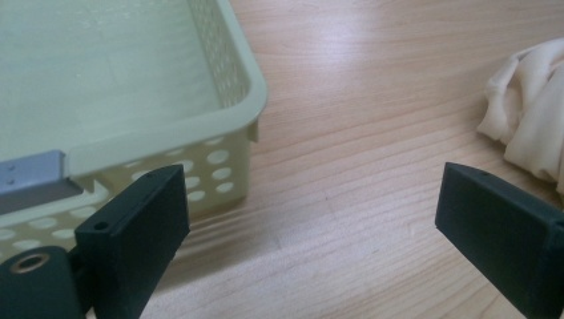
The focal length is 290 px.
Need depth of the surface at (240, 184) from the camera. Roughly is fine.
15 centimetres.
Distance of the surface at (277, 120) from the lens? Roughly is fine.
21 centimetres.
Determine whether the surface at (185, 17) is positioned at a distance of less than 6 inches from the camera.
No.
